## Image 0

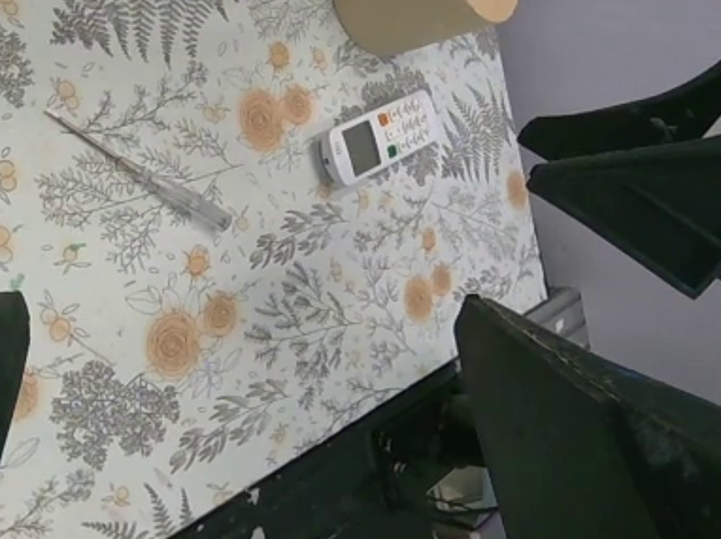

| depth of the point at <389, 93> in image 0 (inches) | 25.0 |
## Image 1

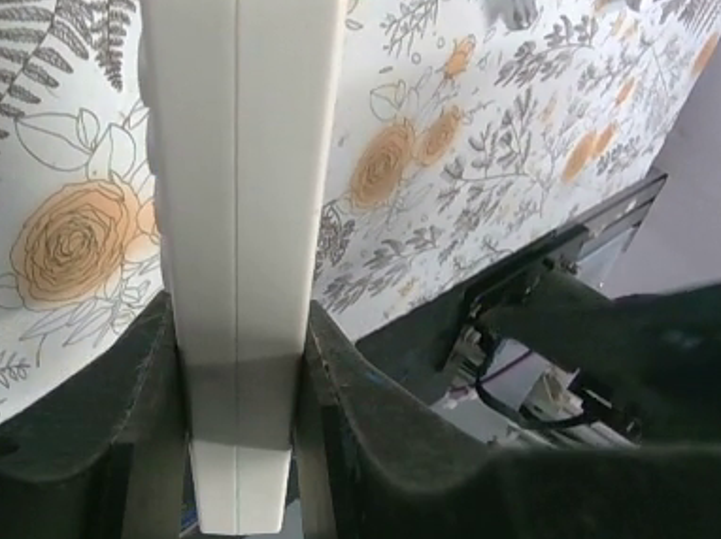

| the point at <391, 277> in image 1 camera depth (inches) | 14.9 |
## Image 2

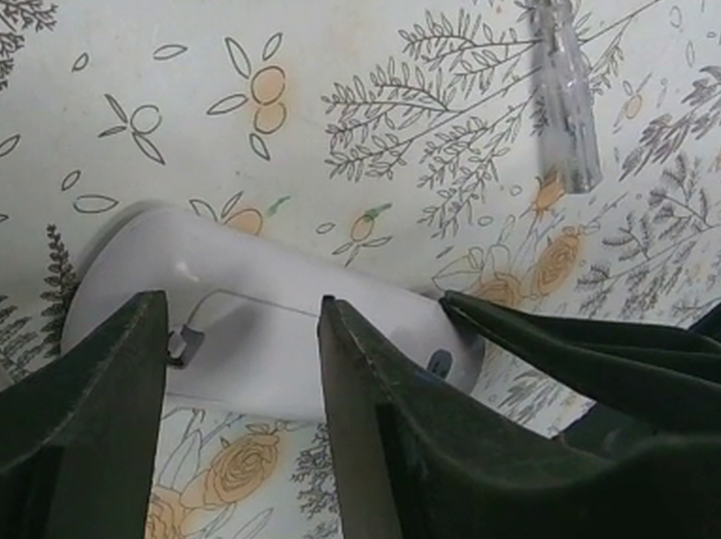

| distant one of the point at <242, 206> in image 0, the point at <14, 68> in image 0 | point at <242, 206> in image 0 |
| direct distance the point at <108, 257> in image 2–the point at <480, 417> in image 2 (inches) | 3.7 |
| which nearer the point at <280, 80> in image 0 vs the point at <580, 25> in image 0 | point at <280, 80> in image 0 |
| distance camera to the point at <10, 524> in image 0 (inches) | 14.2 |
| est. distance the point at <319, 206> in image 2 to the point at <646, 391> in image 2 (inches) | 3.7 |
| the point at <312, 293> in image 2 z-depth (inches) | 7.3 |
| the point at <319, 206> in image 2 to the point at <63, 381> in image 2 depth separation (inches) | 4.1 |
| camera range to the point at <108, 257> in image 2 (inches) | 6.0 |
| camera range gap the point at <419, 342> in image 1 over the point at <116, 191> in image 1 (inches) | 11.1 |
